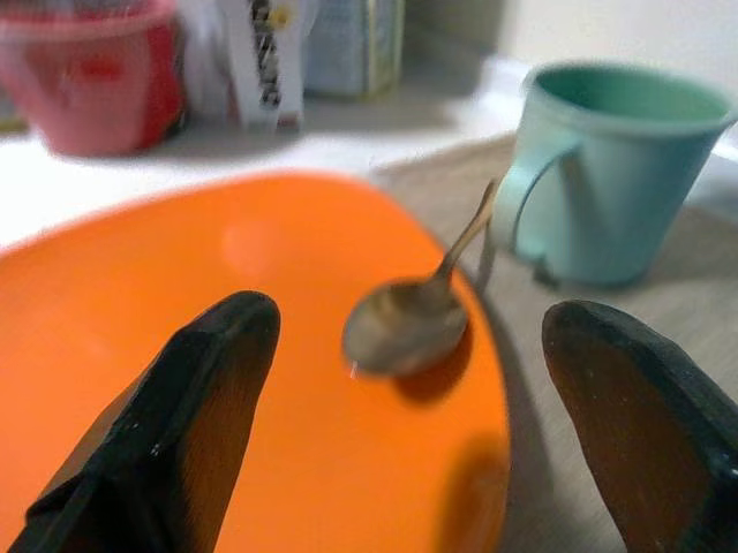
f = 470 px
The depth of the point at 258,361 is 9.2cm.
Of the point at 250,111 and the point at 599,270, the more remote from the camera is the point at 250,111.
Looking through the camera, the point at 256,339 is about 9.0cm away.
